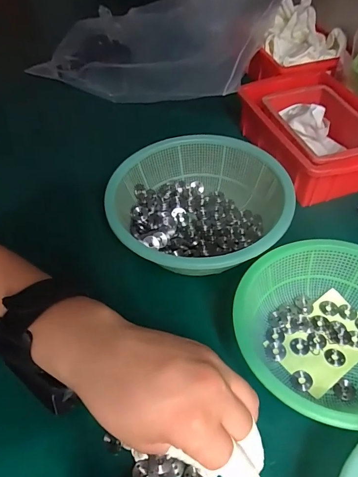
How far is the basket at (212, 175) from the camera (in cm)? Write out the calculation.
Opposite edges: (104, 205), (295, 205)
Real size ≈ 20.7 cm
Size in the image = 295 - 104 = 191 px
Focal length ≈ 350 px
Distance = focal length · real size / size in the image = 350 · 20.7 / 191 = 37.9 cm
